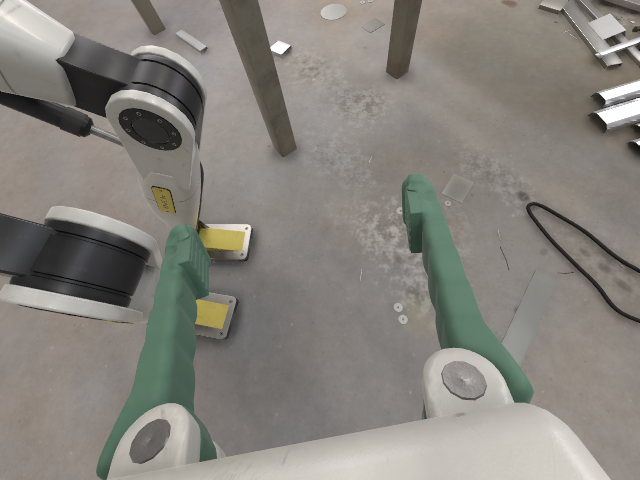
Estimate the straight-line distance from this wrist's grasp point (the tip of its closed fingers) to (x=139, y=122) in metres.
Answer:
0.276

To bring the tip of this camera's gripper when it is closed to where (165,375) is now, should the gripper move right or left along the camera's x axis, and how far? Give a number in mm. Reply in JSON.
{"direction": "left", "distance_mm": 37}

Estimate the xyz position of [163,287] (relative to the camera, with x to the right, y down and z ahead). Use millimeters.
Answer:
(-70, 21, 125)

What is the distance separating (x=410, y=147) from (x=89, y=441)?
1135 millimetres

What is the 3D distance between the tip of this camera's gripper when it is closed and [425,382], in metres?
0.124

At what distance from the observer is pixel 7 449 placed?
66.0 cm

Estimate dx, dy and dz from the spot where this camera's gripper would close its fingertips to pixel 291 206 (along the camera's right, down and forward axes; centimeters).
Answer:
(-7.4, -8.8, 65.8)

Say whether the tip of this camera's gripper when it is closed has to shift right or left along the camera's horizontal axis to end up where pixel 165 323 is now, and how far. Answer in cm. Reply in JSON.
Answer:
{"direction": "left", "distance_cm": 4.7}

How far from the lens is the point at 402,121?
3.000 ft

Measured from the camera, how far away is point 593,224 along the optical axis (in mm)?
719

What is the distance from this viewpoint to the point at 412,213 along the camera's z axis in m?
0.135

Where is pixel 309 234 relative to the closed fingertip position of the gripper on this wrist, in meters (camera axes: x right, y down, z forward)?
(-0.018, -0.004, 0.617)

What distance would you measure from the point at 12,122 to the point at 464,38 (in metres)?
1.792

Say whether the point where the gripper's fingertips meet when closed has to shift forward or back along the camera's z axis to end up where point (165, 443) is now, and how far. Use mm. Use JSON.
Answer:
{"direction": "back", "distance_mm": 110}

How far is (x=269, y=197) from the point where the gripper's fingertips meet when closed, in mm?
704

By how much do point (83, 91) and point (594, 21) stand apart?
150.5 cm

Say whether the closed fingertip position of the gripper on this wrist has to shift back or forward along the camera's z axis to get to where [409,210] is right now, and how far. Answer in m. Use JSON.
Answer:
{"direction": "back", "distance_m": 0.036}

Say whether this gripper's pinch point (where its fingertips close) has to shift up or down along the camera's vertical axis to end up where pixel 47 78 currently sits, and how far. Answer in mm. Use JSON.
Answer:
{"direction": "up", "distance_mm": 157}

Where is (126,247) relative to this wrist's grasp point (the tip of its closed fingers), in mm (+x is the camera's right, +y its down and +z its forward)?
(-170, 19, 87)

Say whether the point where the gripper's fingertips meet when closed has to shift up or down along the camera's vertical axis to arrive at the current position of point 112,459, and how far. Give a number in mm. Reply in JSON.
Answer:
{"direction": "down", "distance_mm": 63}
